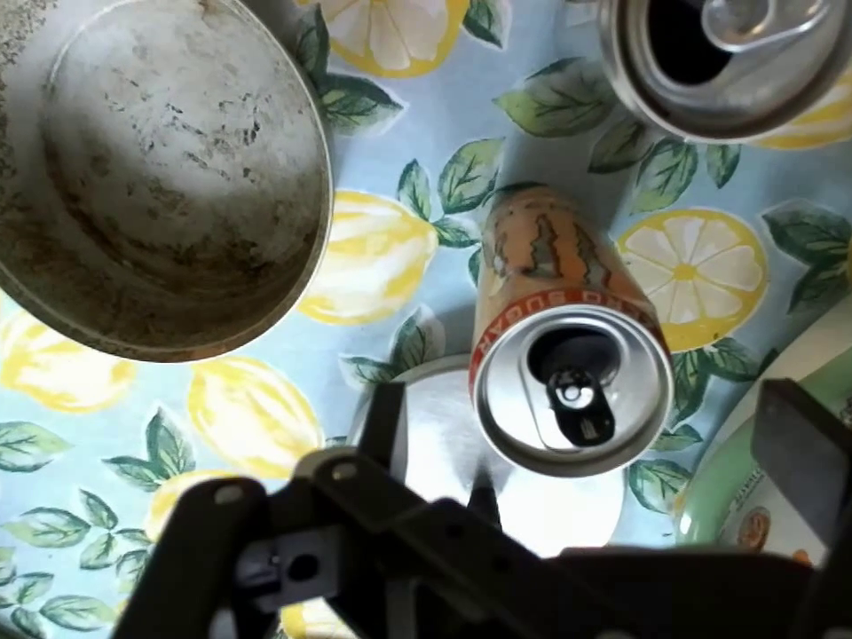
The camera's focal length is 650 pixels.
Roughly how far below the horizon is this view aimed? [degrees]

66°

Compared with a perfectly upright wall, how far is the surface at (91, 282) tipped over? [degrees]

7°

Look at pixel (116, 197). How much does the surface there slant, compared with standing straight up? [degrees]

88°

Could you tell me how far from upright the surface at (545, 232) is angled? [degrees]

1°

